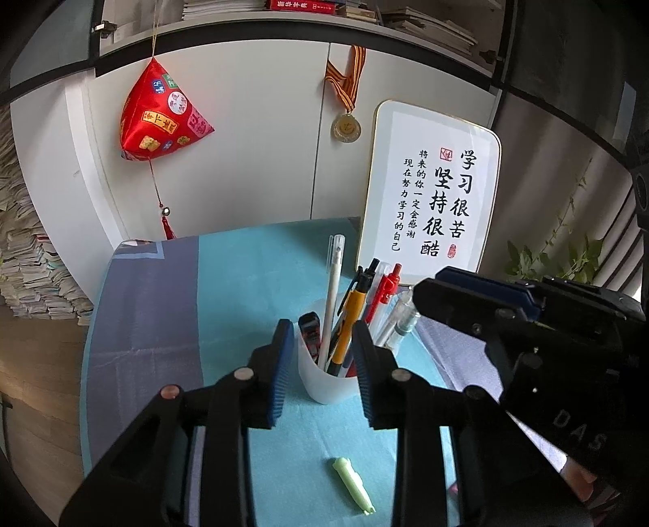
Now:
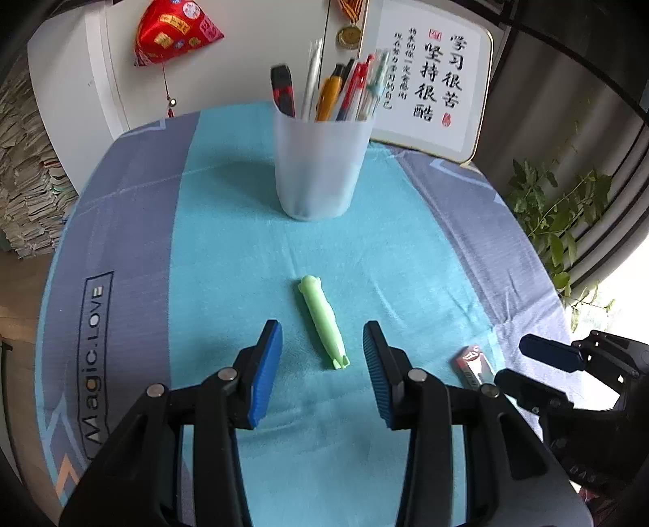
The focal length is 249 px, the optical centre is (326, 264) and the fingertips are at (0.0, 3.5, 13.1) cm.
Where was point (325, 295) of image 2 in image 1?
[353, 470]
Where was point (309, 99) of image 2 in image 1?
[330, 323]
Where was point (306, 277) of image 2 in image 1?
[338, 459]
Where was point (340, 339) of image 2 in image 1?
[367, 497]
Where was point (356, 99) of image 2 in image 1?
[380, 315]
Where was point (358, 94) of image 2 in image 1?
[382, 310]
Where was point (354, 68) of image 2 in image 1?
[378, 281]
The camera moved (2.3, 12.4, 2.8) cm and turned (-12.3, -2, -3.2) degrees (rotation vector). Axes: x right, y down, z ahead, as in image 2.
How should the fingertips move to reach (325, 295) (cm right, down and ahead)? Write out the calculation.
In image 1: (353, 470)
Lens distortion: too large to triangulate
Depth by eye ≈ 16.9 cm
Right of the camera = (x - centre x) · depth / focal length = (325 - 326) · 16.9 / 249 = -0.1 cm
Down from the camera = (y - centre y) · depth / focal length = (295 - 264) · 16.9 / 249 = 2.1 cm
Offset = (right, down, depth) - fingertips = (-0.1, 2.1, 16.9) - (0.0, 3.5, 13.1) = (-0.1, -1.4, 3.8) cm
Between the fingers? no
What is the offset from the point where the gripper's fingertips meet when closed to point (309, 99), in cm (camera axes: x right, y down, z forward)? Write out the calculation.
In image 1: (330, 323)
Lens distortion: too large to triangulate
Depth by eye ≈ 16.3 cm
Right of the camera ≈ -1.3 cm
Down from the camera ≈ -12.8 cm
Offset = (right, down, depth) - fingertips = (-1.3, -12.8, 16.3) - (0.0, 3.5, 13.1) = (-1.3, -16.3, 3.2) cm
Between the fingers? no
